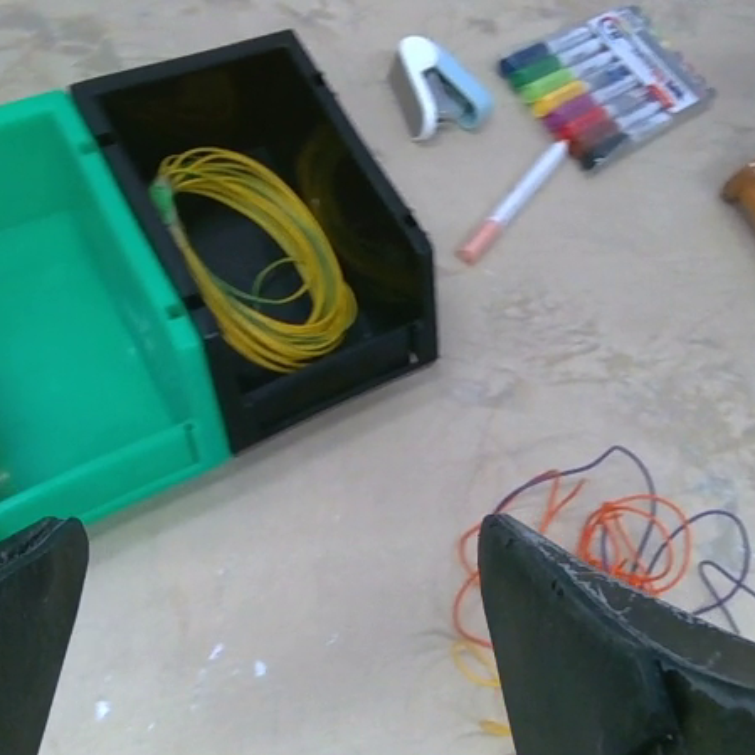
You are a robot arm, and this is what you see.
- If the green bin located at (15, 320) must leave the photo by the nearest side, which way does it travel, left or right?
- Left.
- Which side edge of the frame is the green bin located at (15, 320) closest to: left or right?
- Left.
